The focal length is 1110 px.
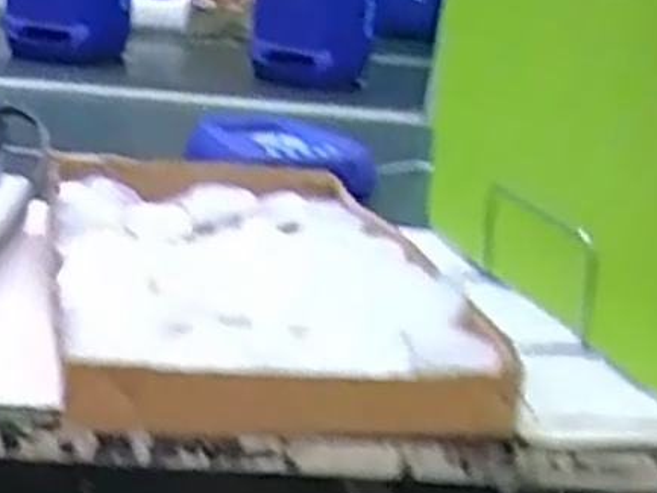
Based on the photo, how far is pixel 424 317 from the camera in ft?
2.218

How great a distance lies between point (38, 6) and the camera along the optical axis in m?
1.546

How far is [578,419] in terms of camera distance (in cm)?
63.3

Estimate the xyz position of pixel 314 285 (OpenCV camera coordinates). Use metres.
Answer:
(-0.010, 0.027, 0.766)

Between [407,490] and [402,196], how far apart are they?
31.0 centimetres

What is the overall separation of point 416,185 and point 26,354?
0.497 m

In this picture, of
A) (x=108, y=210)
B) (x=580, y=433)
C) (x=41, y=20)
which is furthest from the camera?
(x=41, y=20)

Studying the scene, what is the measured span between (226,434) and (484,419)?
0.450ft

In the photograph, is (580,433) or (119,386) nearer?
(119,386)

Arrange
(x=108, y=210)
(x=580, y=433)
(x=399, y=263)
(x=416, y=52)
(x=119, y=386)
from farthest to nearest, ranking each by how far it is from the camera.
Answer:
(x=416, y=52) → (x=108, y=210) → (x=399, y=263) → (x=580, y=433) → (x=119, y=386)

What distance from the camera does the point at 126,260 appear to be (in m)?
0.827

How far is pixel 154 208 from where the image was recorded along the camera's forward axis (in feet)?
2.927

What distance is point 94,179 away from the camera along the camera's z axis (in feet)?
2.962

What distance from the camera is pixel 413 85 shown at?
198.7cm

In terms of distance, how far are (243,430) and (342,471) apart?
0.221 feet

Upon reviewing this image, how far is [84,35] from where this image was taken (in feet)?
4.993

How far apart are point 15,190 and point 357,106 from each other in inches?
26.62

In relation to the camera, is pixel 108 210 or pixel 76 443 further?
pixel 108 210

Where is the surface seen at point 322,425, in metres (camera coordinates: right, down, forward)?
(-0.003, 0.094, 0.581)

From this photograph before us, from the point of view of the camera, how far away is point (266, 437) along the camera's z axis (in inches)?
22.74

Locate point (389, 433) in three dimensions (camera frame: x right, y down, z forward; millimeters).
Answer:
(32, 100, 593)

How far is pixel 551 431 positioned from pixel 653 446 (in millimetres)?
59

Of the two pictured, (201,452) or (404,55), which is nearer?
(201,452)
